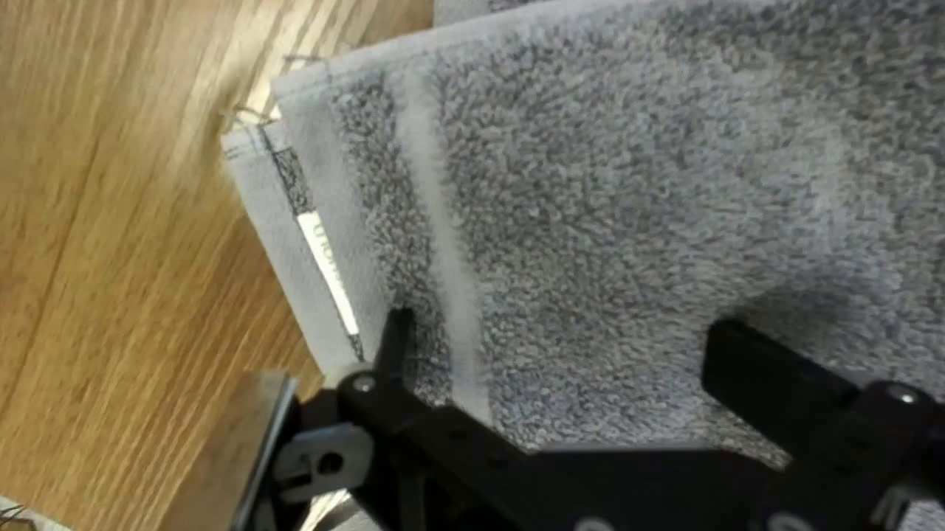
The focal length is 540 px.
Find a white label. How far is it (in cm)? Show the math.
Location: (310, 222)
Edge pixels: (305, 212), (357, 329)
Span in the image = sqrt((357 - 305)**2 + (329 - 212)**2) = 128 px
Actual span ~ 3.9 cm
Distance = focal length * actual span / span in the image = 540 * 3.9 / 128 = 16.5 cm
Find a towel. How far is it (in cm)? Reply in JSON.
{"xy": [608, 172], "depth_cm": 14.0}
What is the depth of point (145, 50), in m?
0.151
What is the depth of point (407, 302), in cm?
16.1
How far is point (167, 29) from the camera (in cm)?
14.8
